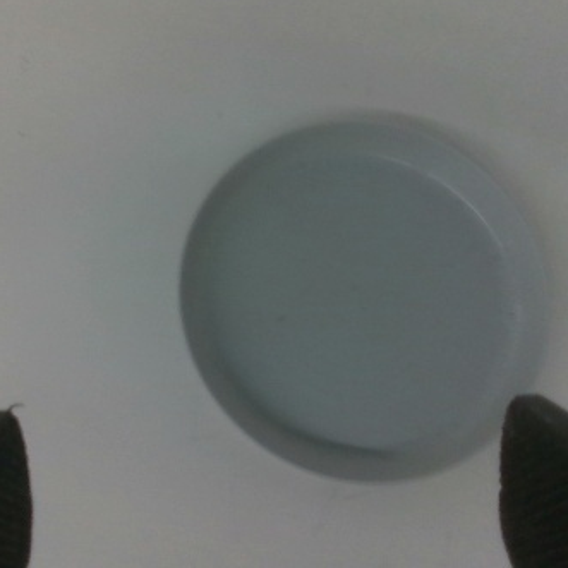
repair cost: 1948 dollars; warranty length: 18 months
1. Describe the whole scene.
A round, shallow grey dish with a raised rim sits on a plain, light-coloured surface. It looks empty. Dark, ridged gripper fingers come into view at the lower left and lower right corners.
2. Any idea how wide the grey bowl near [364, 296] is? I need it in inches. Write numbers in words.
seven inches
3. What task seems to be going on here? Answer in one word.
Grasping
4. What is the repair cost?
1948 dollars
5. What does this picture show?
It shows a round, shallow grey dish on a plain pale surface, with two dark gripper fingers at the lower edges.
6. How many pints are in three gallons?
24 pints
